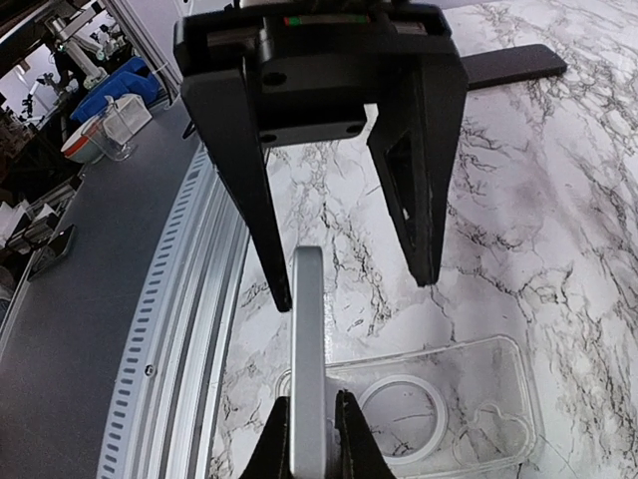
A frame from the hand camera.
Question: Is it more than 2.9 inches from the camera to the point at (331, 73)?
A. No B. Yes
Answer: B.

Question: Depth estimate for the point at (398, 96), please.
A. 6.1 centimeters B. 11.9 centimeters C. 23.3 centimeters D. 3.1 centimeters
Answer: B.

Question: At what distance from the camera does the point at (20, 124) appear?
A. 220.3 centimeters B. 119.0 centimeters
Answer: A.

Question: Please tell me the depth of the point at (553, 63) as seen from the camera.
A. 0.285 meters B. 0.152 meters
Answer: A.

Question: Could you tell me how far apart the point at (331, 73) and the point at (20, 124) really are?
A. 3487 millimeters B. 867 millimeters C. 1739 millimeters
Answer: A.

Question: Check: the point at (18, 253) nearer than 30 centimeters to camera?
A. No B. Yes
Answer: A.

